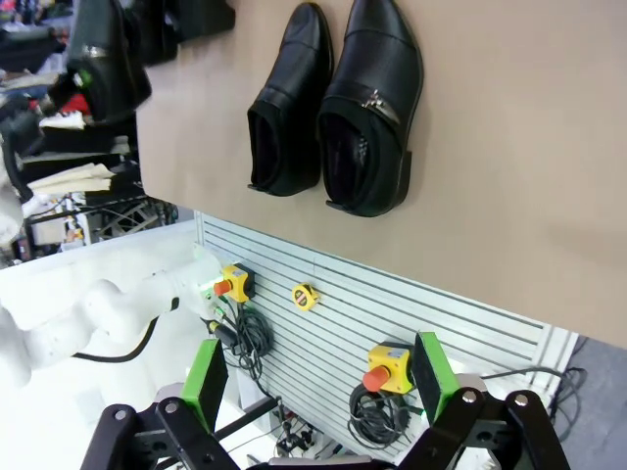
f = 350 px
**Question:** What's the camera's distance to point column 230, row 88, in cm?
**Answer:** 60.0 centimeters

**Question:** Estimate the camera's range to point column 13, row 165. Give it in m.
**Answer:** 0.358 meters

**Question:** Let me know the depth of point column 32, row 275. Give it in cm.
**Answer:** 135.8 centimeters

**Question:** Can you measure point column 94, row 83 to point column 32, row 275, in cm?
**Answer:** 148.9 centimeters

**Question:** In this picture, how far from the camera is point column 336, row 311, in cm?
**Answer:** 75.4 centimeters

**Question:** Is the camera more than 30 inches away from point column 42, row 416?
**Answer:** yes

